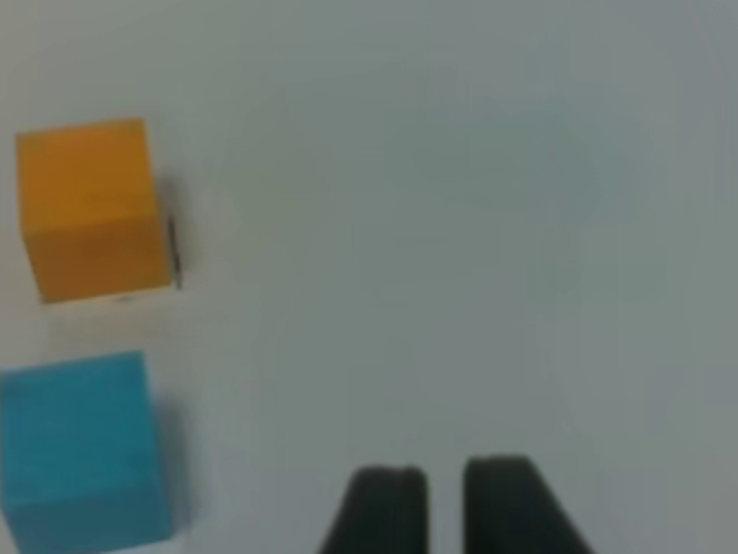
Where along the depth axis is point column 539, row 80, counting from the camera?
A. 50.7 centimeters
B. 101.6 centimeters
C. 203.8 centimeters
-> A
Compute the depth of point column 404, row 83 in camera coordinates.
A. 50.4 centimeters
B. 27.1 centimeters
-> A
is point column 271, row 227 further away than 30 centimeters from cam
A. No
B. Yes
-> B
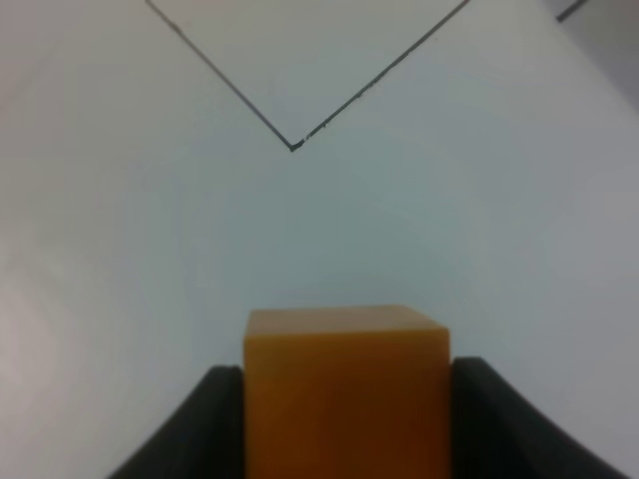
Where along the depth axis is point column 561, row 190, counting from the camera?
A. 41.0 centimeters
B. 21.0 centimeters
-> A
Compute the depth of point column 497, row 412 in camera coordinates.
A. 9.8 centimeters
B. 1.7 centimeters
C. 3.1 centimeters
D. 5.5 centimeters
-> A
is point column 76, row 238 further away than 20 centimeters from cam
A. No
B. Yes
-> B
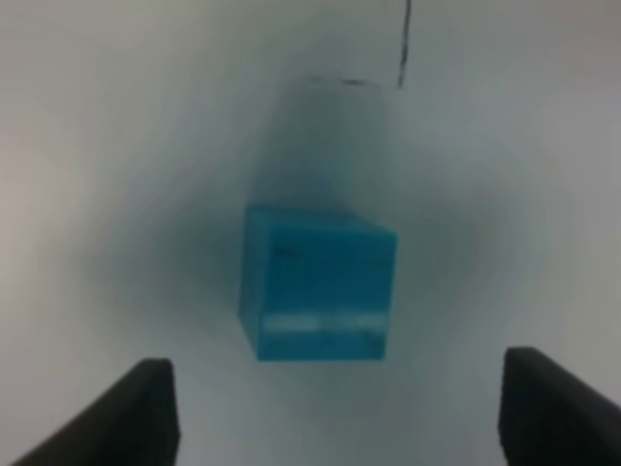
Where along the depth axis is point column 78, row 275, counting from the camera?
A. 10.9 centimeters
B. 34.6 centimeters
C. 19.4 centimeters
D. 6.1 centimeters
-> C
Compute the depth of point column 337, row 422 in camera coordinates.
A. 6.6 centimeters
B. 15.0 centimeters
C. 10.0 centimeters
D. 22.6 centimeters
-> D
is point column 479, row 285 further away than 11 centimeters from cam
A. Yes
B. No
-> A
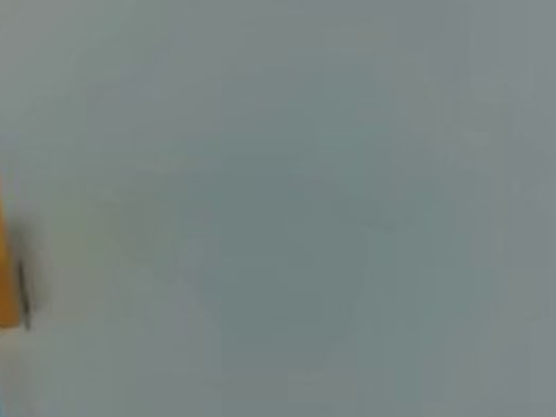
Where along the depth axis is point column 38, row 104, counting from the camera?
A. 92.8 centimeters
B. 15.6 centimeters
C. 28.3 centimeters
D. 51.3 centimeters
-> D
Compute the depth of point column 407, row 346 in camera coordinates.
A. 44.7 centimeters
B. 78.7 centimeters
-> A
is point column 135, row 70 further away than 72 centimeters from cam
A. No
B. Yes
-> A
